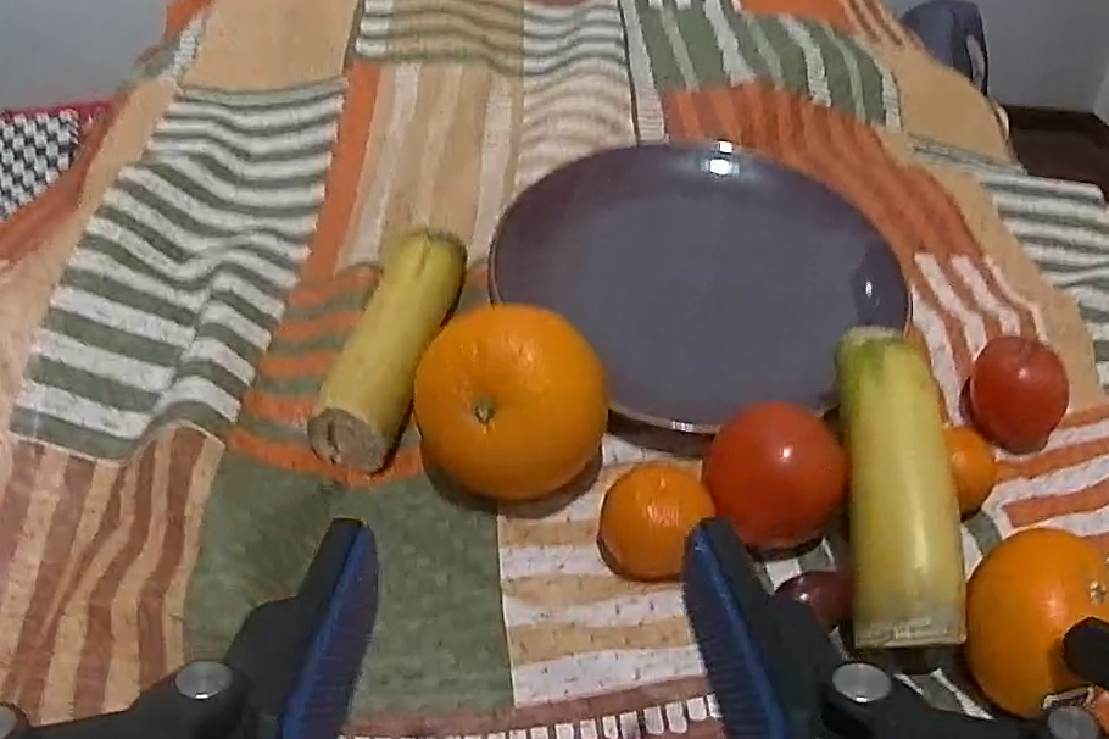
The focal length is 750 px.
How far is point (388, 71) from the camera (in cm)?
46.6
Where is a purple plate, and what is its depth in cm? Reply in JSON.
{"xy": [715, 278], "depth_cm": 34.2}
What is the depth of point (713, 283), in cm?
33.9
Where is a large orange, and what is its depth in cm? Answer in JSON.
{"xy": [513, 410], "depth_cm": 23.8}
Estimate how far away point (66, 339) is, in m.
0.28
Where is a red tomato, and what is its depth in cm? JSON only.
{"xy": [776, 471], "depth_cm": 22.7}
